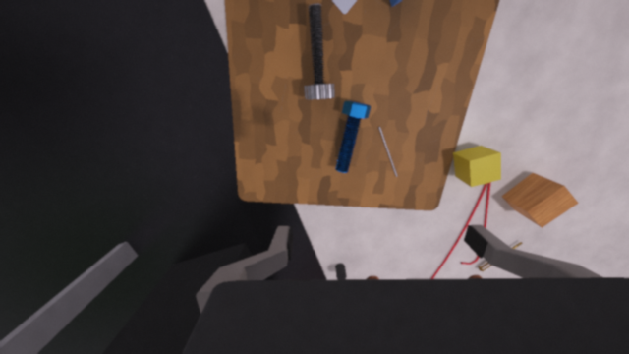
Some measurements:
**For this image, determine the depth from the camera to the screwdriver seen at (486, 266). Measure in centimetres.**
roughly 40.9 cm

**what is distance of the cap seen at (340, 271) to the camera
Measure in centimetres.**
roughly 40.1 cm

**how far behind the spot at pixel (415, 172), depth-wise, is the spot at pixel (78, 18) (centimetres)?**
roughly 64.0 cm

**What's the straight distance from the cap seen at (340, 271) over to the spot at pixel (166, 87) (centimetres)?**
roughly 117.3 cm

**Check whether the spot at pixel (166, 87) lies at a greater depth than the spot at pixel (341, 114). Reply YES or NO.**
YES

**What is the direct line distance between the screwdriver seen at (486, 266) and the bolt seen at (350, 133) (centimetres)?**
roughly 35.1 cm

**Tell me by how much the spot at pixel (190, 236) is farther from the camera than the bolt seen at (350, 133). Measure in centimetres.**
roughly 110.7 cm

